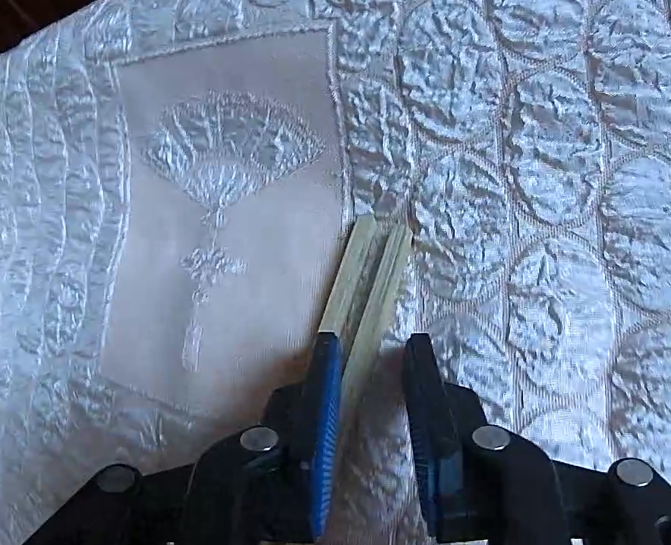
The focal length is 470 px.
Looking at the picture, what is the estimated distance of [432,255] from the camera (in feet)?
0.43

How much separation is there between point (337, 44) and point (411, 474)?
0.13 metres

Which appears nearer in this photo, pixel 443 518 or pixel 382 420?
pixel 443 518

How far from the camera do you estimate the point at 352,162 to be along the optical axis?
0.14 meters

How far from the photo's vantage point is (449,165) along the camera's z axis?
5.16 inches

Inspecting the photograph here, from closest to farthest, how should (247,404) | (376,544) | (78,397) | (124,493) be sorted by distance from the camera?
(124,493) → (376,544) → (247,404) → (78,397)

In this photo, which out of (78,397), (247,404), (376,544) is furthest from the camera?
(78,397)

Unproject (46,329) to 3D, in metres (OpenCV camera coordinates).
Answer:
(-0.133, 0.029, 0.186)

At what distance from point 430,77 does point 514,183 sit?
0.129 ft

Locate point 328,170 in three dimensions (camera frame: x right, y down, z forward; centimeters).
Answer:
(-0.2, -3.2, 14.7)

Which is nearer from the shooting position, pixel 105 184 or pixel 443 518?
pixel 443 518

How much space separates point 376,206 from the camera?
0.462 ft

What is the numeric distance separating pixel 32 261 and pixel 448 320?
203mm

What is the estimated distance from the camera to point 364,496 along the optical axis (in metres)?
0.12

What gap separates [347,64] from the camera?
5.34 inches

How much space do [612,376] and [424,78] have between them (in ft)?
0.33

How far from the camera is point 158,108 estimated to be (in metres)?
0.17

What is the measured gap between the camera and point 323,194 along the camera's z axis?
14.8cm

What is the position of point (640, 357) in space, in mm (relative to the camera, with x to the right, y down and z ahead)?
(80, 24, 104)

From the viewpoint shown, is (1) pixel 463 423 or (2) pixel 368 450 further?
(2) pixel 368 450

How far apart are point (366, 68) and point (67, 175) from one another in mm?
152

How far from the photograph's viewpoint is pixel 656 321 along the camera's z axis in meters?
0.10

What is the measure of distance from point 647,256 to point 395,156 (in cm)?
8.0
